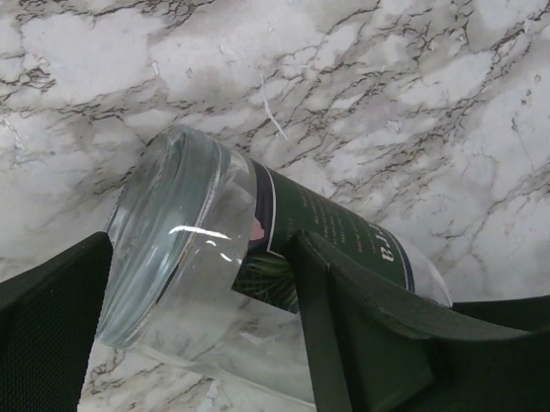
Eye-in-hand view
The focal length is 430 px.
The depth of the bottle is 14 centimetres.
